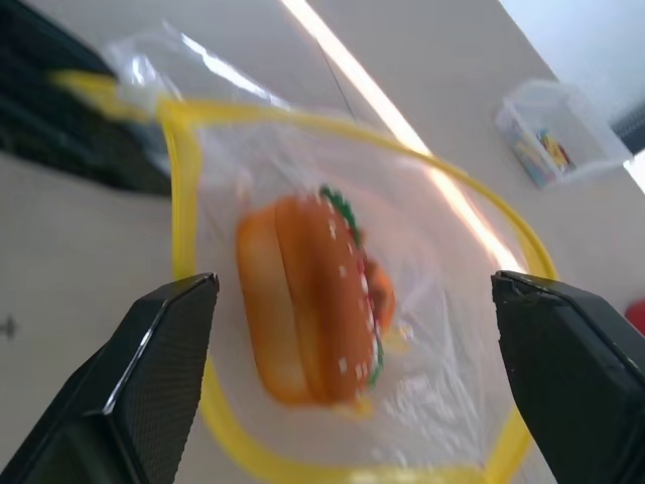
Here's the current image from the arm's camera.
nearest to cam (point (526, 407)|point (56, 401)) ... point (56, 401)
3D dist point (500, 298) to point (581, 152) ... 17.0 in
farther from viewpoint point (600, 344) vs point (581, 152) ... point (581, 152)
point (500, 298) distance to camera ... 3.7 in
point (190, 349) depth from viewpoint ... 3.2 in
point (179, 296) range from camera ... 3.1 in
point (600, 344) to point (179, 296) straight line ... 2.9 in
